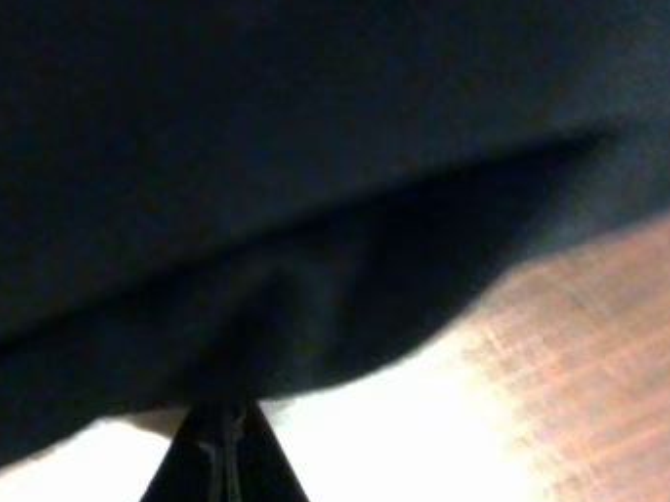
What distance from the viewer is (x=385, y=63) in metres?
0.082

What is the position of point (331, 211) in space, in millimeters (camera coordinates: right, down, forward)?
(-1, -5, 87)

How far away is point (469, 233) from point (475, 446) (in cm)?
3.7

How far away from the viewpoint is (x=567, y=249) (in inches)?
3.79

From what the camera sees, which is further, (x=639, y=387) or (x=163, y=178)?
(x=639, y=387)

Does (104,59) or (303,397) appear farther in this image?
(303,397)

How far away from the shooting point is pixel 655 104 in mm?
89

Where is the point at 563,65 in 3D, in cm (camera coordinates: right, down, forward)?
(2.8, -2.4, 8.5)

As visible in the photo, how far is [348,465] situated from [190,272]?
0.139 feet

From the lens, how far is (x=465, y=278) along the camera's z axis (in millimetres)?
94

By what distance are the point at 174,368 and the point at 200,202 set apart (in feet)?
0.083

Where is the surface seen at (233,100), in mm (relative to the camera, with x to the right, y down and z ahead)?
(-13, -19, 80)

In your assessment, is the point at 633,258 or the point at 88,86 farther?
the point at 633,258

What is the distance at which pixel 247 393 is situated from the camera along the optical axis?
0.094 metres

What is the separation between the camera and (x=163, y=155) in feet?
0.262

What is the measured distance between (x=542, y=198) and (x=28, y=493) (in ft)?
0.293

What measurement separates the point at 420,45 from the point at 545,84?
17 millimetres

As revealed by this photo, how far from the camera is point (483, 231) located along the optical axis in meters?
0.092

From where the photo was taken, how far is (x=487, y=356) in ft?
0.333

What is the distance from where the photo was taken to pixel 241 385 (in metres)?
0.094
